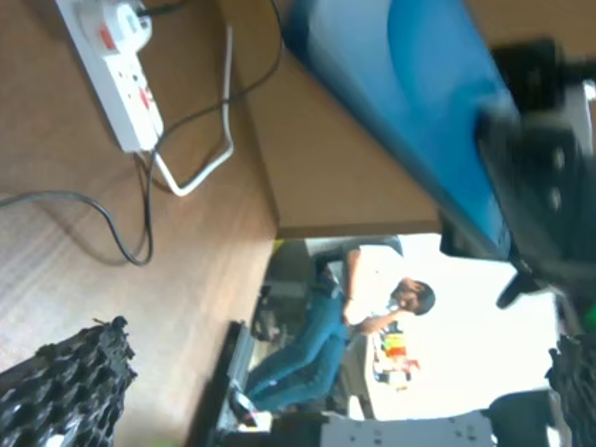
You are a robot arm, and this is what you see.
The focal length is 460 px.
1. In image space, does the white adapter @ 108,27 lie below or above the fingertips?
above
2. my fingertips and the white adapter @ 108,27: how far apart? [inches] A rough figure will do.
16
